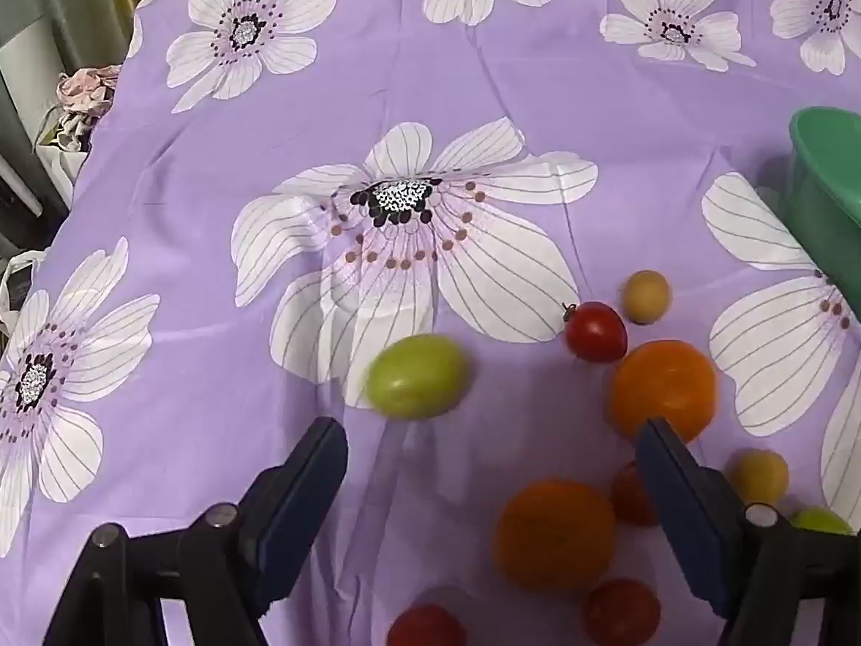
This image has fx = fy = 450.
To pick up the green fruit near (418, 377), how wide is it across in m? Answer in a sentence.
Answer:
Edge to edge, the green fruit near (418, 377) spans 0.05 m.
The purple flowered cloth near (495, 70) is how far from the camera in m? Answer in a sentence.
Answer:
In this image, the depth of the purple flowered cloth near (495, 70) is roughly 0.42 m.
Between the purple flowered cloth near (495, 70) and the green fruit near (418, 377), how far is it in m? Answer in a sentence.
Answer:
The actual distance between the green fruit near (418, 377) and the purple flowered cloth near (495, 70) is close to 0.37 m.
